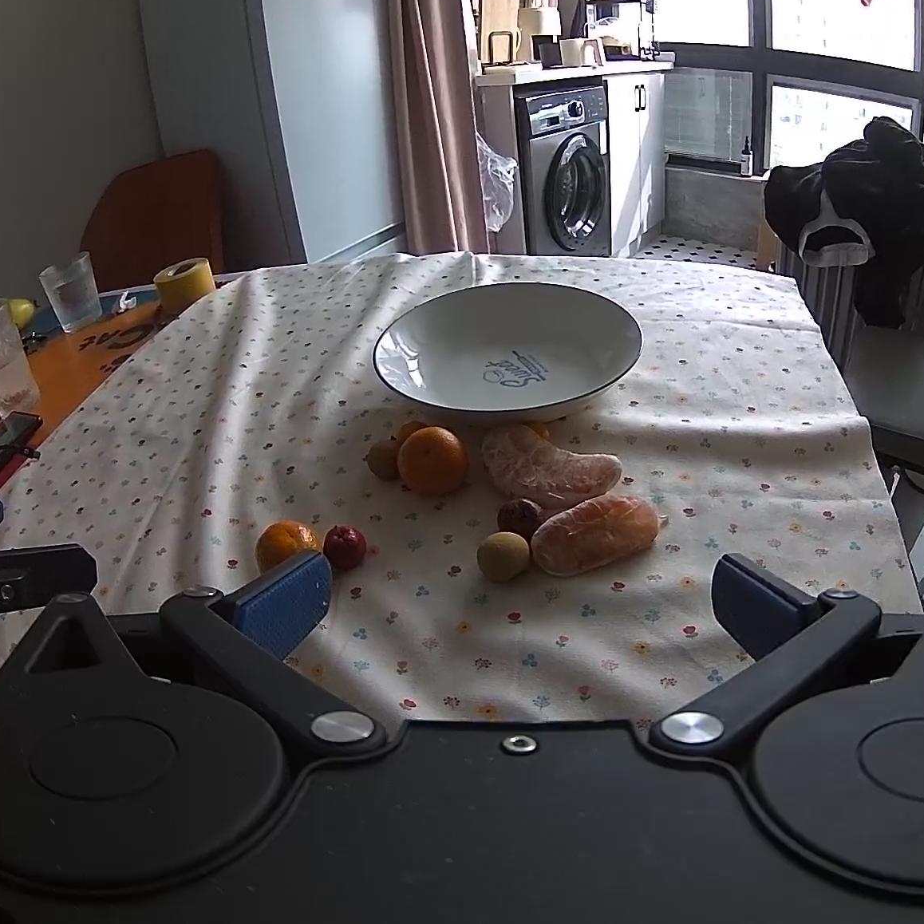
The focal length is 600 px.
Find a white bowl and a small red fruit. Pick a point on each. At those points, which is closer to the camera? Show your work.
White bowl: at (499, 353), depth ≈ 50.6 cm
Small red fruit: at (344, 550), depth ≈ 32.1 cm
Compare the depths: 32.1 < 50.6
Answer: small red fruit
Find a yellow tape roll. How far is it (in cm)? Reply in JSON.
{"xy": [180, 284], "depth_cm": 66.4}
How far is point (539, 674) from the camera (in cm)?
26.5
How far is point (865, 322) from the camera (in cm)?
118.7
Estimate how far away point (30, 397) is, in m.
0.516
